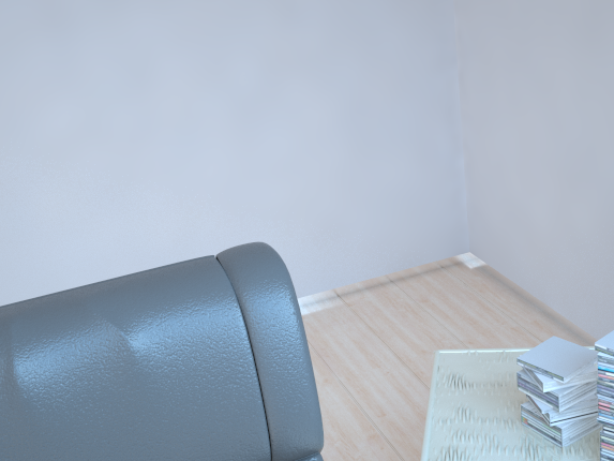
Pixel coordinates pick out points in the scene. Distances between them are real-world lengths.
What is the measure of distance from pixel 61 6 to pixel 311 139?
1.06 m

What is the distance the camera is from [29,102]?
3.40 metres

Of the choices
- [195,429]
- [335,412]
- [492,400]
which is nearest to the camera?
[195,429]

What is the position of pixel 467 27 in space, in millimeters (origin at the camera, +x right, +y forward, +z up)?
(634, 3742, 799)

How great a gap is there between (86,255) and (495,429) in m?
1.99

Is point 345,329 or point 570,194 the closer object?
point 570,194

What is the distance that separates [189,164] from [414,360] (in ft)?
3.71

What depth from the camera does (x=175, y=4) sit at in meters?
3.46

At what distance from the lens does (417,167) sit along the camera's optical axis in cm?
399

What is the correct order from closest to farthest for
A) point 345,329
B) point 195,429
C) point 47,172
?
1. point 195,429
2. point 47,172
3. point 345,329

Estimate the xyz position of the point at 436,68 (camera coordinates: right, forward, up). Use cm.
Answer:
(53, 388, 66)

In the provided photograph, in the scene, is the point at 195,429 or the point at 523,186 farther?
the point at 523,186

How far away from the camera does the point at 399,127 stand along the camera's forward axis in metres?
3.90

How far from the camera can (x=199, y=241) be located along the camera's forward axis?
377cm

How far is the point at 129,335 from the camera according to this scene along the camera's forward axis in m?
1.22

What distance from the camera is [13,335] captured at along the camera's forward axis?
1.21 m

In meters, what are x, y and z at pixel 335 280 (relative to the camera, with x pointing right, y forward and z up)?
(0.12, 4.03, -0.21)

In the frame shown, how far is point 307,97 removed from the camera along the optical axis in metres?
3.73

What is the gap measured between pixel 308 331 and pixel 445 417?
1616mm

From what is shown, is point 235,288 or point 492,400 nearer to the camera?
point 235,288

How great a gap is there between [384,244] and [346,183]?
0.34m

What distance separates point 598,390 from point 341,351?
179 centimetres

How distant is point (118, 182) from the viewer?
11.8ft
